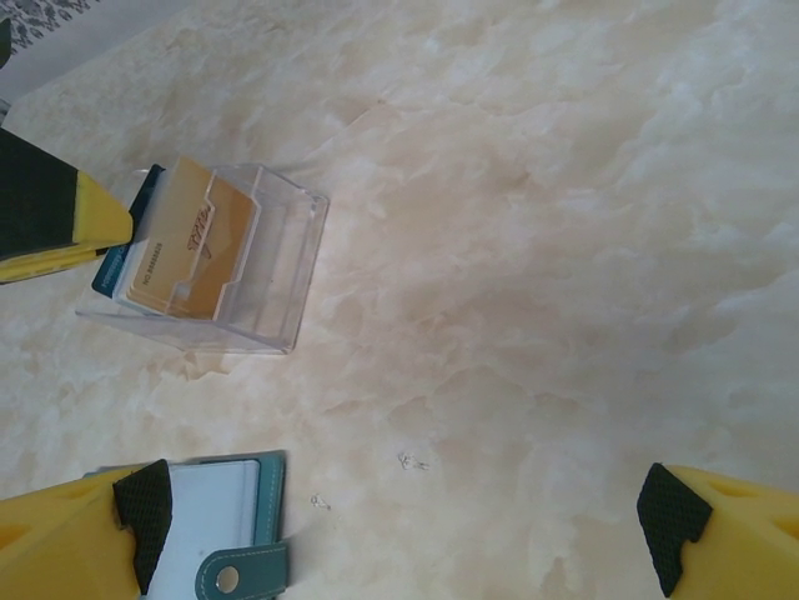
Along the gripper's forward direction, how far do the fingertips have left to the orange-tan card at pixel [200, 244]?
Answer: About 21.8 cm
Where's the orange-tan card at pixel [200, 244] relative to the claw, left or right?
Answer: Left
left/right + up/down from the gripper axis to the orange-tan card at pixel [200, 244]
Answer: 12.2 cm left, then 2.5 cm down
